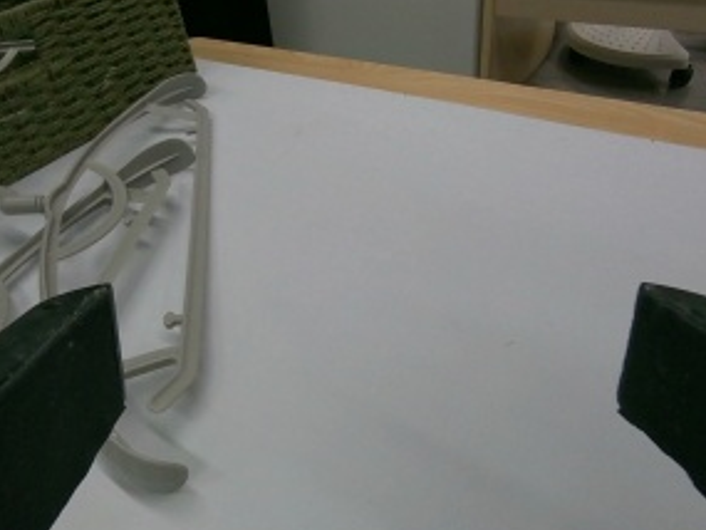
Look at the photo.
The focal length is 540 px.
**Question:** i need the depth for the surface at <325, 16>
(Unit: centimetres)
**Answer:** About 163.7 centimetres.

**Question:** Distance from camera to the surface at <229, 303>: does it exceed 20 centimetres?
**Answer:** Yes.

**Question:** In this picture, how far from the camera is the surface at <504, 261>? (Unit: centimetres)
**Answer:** About 31.2 centimetres.

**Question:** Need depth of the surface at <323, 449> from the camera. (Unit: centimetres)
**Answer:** About 23.4 centimetres.

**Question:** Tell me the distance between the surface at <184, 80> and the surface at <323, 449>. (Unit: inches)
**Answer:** About 15.9 inches.

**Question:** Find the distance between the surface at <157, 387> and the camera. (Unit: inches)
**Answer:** About 10.5 inches.

